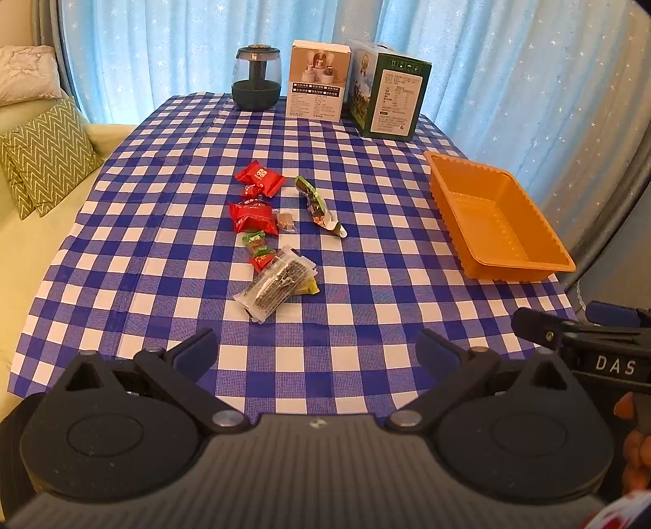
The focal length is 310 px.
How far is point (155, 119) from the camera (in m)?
0.623
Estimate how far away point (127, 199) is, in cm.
41.4
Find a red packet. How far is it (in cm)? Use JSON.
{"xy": [252, 215], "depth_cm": 37.7}
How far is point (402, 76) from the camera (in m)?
0.541
